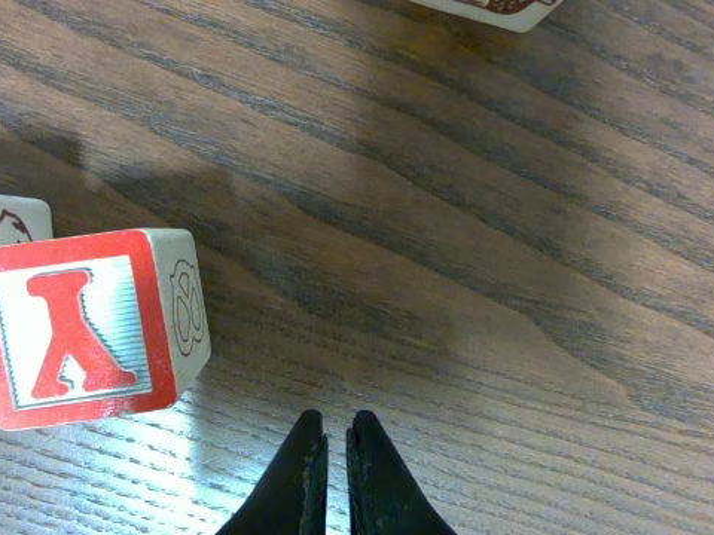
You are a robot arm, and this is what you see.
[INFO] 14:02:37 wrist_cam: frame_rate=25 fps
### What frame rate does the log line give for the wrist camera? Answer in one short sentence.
The log gives a frame rate of 25 fps.

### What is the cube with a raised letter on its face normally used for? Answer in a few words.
Children's play and learning letters

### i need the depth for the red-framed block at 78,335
75 mm

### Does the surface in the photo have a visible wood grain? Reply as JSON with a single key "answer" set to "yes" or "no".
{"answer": "yes"}

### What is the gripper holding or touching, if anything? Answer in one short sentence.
The gripper isn't holding anything.

